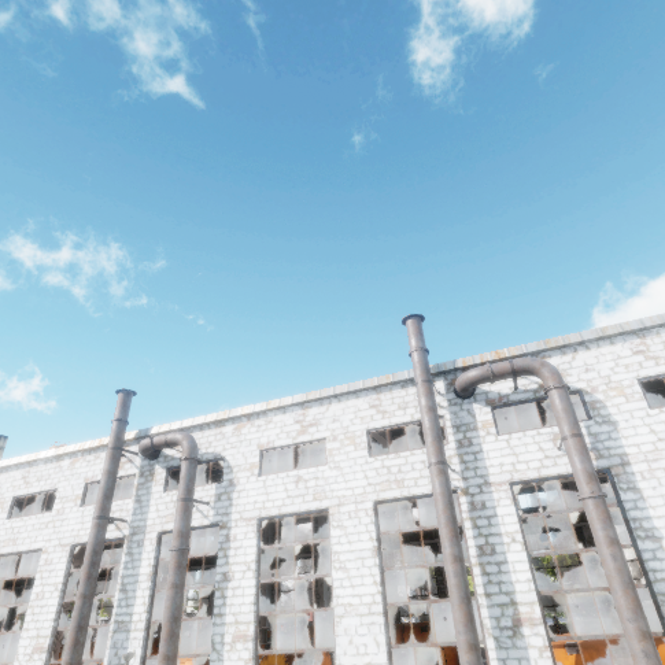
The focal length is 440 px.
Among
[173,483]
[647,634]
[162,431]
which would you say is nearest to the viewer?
[647,634]

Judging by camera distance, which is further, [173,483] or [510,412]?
[173,483]

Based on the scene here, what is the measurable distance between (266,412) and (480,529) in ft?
30.4

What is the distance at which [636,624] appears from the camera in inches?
387

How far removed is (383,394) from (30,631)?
16.9 m

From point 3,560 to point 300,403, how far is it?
54.5ft

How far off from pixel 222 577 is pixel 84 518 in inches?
306

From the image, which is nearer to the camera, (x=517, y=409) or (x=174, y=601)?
(x=174, y=601)

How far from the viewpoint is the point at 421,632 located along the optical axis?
23.9 meters

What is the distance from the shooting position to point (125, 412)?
65.1ft

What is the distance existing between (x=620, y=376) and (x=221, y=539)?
49.1 ft

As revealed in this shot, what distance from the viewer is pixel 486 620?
39.4ft

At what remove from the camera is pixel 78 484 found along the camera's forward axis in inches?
800

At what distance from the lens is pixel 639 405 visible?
13021mm

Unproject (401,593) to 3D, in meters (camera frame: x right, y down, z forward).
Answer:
(8.04, 30.41, 49.89)

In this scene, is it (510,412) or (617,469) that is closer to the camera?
(617,469)

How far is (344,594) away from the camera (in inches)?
542

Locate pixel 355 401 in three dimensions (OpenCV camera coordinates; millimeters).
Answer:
(931, 2701, 16847)

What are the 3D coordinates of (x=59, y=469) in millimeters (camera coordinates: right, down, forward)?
(-12914, 6587, 21223)

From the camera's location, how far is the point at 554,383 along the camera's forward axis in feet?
43.0

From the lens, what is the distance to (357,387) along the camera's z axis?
16.8m

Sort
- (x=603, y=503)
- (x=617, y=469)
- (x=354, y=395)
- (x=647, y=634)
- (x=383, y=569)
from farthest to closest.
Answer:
(x=354, y=395) → (x=383, y=569) → (x=617, y=469) → (x=603, y=503) → (x=647, y=634)

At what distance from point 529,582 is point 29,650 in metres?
18.9
